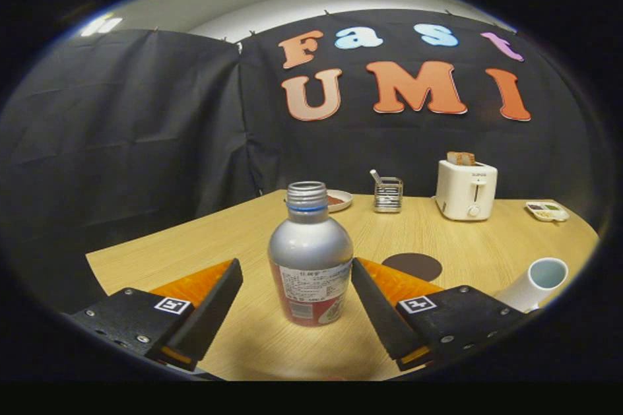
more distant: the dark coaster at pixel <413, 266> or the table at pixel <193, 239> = table
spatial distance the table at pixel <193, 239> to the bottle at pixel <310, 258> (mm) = 413
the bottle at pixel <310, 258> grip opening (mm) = 68
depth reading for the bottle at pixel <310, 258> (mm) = 151
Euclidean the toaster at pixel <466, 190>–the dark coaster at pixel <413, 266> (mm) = 279
